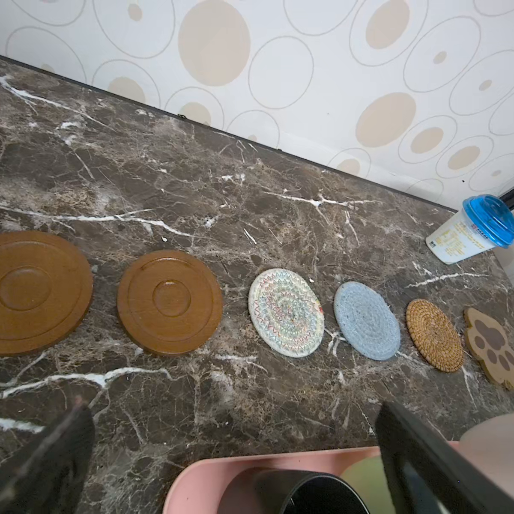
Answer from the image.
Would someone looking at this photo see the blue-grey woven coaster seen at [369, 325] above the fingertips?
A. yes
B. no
A.
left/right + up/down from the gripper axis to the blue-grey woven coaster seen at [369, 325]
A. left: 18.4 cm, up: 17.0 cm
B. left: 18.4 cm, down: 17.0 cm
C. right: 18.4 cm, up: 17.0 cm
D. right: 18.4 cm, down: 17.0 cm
D.
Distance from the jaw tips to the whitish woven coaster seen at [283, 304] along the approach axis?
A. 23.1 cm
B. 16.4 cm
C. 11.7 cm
A.
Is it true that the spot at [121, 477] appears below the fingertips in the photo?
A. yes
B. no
A.
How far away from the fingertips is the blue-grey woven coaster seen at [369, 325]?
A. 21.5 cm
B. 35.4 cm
B.
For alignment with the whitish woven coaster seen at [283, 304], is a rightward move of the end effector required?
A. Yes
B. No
A.
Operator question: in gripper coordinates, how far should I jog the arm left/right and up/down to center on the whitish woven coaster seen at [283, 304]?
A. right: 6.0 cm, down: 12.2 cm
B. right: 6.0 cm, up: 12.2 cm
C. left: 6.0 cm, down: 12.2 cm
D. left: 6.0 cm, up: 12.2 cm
A.
